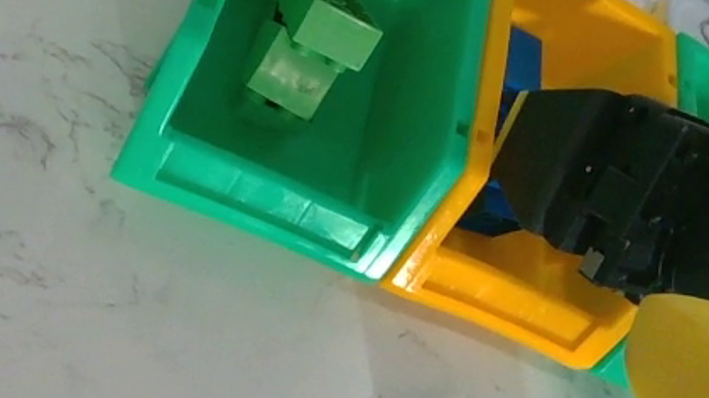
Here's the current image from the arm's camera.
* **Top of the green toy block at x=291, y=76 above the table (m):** 0.057
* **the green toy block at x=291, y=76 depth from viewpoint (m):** 0.272
